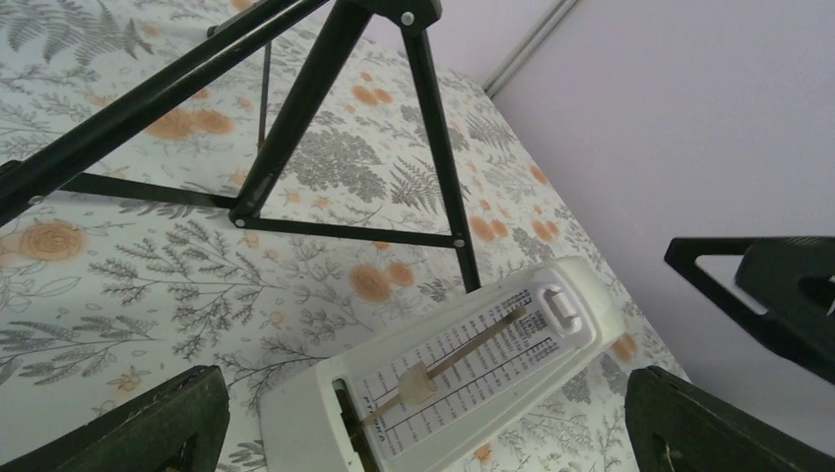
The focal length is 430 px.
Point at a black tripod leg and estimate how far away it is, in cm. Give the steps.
Location: (283, 140)
Endpoints: (283, 106), (310, 121)
Apparent size = √((310 - 283)² + (121 - 106)²) = 31 px
Physical size ≈ 1.7 cm
Depth = focal length × physical size / apparent size = 430 × 1.7 / 31 = 23.6 cm
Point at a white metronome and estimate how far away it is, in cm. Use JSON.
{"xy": [535, 341], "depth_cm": 17.0}
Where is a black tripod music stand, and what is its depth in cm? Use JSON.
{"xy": [50, 172], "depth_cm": 15.2}
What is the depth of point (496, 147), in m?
0.743
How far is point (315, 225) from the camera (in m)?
0.298
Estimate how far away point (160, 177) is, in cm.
31.7
